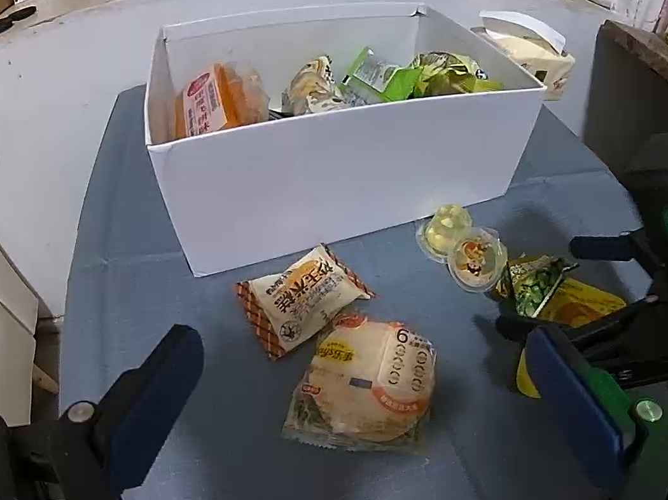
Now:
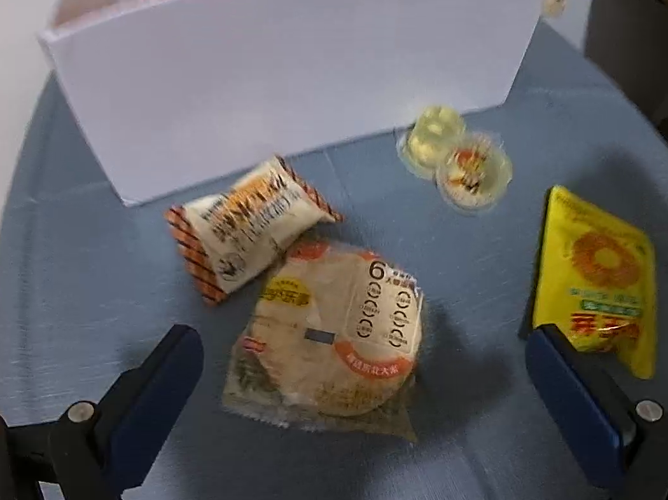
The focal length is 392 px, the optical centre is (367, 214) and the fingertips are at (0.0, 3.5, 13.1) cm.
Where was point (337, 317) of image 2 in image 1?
[373, 370]
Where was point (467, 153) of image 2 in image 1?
[472, 244]
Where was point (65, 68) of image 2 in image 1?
[162, 174]
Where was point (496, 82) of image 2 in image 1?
[497, 178]
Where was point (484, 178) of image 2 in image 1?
[485, 264]
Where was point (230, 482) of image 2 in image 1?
[287, 492]
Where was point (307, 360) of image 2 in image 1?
[351, 400]
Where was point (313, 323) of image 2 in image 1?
[356, 374]
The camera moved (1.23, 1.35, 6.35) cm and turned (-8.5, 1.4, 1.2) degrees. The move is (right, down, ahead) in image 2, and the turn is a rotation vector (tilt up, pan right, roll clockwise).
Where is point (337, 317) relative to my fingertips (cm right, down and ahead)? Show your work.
Same point in image 1: (373, 370)
Lens distortion: small
Corrected for the turn = (373, 370) rotated by (8.5, -1.4, -1.2) degrees = (366, 306)
Parallax in x = 366 - 337 = 29 px
Pixels from centre = 366 - 367 = -1 px
Depth = (focal length * move right - pixels from centre * move ahead) / parallax = (392 * 1.23 - (-1) * 6.35) / 29 = (482.16 - (-6.35)) / 29 = 488.51 / 29 = 16.8 cm
Right of the camera = (x - centre x) * depth / focal length = (337 - 367) * 16.8 / 392 = -1.3 cm
Down from the camera = (y - centre y) * depth / focal length = (317 - 214) * 16.8 / 392 = 4.4 cm
From the fingertips = (right, down, depth) - fingertips = (-1.3, 4.4, 16.8) - (0.0, 3.5, 13.1) = (-1.3, 0.9, 3.7) cm
Would closing now pinch that exact spot? no
